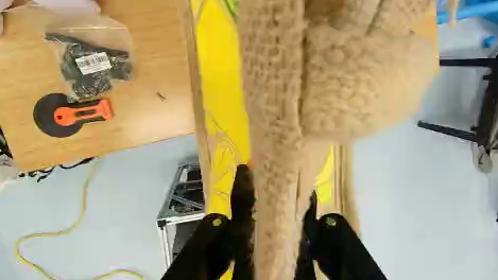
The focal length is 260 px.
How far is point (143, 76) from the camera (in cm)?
54.0
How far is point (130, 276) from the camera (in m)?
1.290
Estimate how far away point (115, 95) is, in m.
0.534
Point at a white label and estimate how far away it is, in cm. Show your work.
Pixel: (96, 63)
Edges: (79, 66), (108, 60)
Span in the image = √((108 − 79)² + (66 − 60)²) = 30 px
Physical span ≈ 5.5 cm
Depth = focal length × physical span / span in the image = 260 × 5.5 / 30 = 47.7 cm
